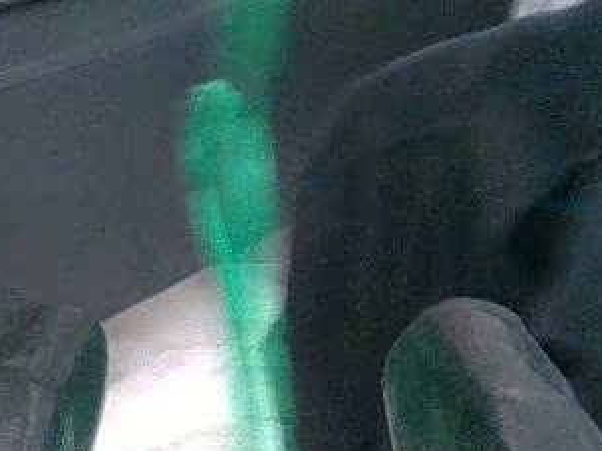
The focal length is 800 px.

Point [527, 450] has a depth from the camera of 6.9 cm.
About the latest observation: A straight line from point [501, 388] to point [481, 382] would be 0.2 cm long.
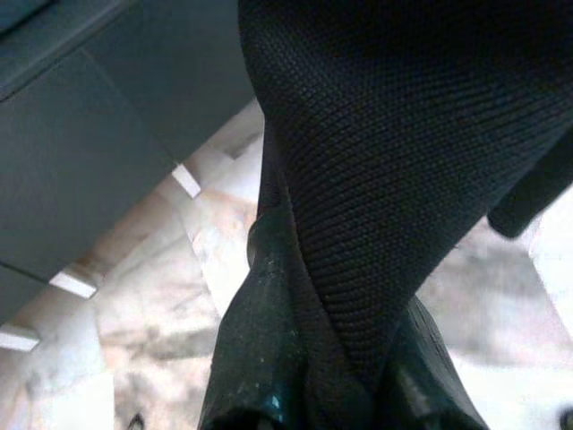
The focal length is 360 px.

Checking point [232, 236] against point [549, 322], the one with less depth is point [549, 322].
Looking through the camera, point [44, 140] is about 57.3 cm away.
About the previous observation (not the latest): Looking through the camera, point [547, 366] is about 8.3 cm away.
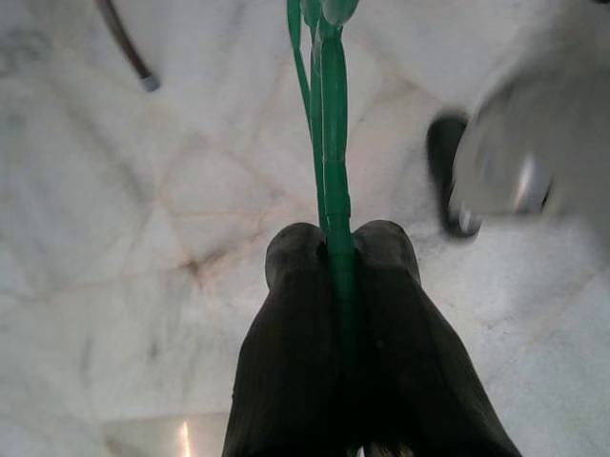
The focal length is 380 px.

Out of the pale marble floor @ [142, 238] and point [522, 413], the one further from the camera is the pale marble floor @ [142, 238].
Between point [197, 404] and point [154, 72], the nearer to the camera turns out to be point [154, 72].
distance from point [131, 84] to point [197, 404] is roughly 64.1 cm
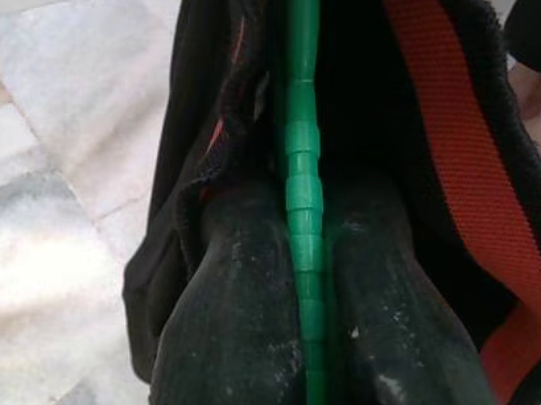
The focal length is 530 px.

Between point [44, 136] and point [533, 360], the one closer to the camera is point [533, 360].
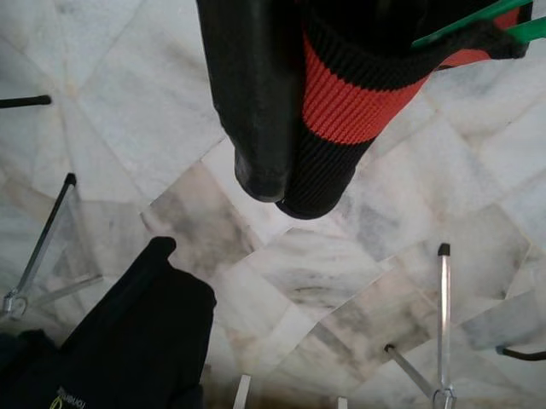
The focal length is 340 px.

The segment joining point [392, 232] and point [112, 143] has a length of 77.0 cm.
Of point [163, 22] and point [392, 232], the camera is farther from point [392, 232].
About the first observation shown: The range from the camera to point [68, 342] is 8.5 cm.
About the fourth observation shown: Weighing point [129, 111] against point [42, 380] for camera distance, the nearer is point [42, 380].
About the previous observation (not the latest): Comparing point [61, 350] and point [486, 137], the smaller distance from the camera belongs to point [486, 137].
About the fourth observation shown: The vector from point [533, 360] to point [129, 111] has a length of 92.6 cm.
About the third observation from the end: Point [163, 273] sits 75.6 cm from the camera.
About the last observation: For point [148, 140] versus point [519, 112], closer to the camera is point [519, 112].
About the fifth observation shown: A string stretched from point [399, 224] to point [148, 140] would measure 68.0 cm.
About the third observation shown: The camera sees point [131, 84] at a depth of 68.1 cm.
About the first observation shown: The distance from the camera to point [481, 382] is 8.0 cm.
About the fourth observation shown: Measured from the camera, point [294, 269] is 7.2 cm away.
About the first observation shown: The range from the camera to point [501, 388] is 7.8 cm.
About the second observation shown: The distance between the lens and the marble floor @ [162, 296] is 89.7 cm.
